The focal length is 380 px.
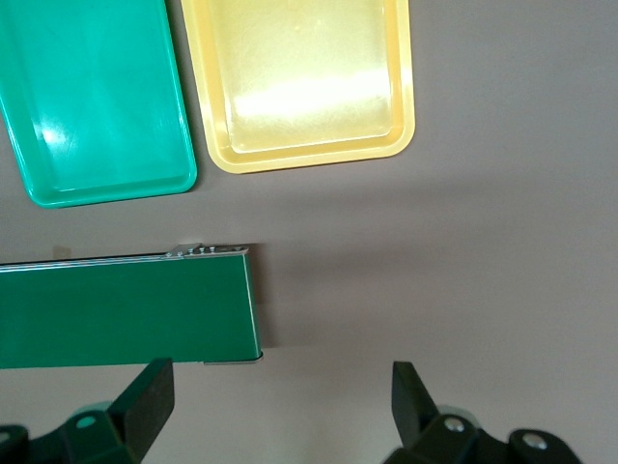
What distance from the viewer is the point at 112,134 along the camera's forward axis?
0.518 m

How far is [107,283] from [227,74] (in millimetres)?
319

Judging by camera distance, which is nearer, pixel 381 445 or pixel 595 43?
pixel 595 43

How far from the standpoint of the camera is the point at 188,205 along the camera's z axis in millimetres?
535

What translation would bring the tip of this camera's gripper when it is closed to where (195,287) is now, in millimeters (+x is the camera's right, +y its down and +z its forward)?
(-141, 11, 326)

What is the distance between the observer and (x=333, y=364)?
1.900ft

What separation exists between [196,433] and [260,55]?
0.606 meters

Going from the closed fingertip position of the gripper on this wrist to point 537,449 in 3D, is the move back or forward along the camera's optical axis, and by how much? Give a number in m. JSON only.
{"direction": "back", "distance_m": 0.072}

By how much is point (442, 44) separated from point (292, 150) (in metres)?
0.227

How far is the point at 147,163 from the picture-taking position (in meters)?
0.523

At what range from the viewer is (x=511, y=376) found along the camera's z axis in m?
0.559

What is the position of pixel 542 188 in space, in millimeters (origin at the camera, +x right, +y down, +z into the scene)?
(305, -59, 490)

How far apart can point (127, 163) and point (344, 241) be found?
325 millimetres

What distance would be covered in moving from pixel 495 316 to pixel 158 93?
1.854 ft

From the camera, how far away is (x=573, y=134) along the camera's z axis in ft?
1.545

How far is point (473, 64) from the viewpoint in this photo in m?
0.460

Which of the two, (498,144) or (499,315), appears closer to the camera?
(498,144)

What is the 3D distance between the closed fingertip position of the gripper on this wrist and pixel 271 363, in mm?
451

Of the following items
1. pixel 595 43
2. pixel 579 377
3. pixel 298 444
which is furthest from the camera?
pixel 298 444

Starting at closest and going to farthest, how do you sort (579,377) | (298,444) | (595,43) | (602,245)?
(595,43)
(602,245)
(579,377)
(298,444)

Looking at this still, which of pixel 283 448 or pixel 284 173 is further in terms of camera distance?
pixel 283 448

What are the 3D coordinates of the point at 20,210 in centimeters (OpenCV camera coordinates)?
(-43.8, -3.5, 55.8)

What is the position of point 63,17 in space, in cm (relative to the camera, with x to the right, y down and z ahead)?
(-32.5, -28.3, 48.6)

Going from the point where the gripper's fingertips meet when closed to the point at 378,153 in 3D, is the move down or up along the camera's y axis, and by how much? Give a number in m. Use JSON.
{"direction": "up", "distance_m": 0.161}

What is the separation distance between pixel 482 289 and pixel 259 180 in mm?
351

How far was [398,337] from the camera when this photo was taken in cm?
55.9

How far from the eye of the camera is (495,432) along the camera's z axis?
58.6 centimetres
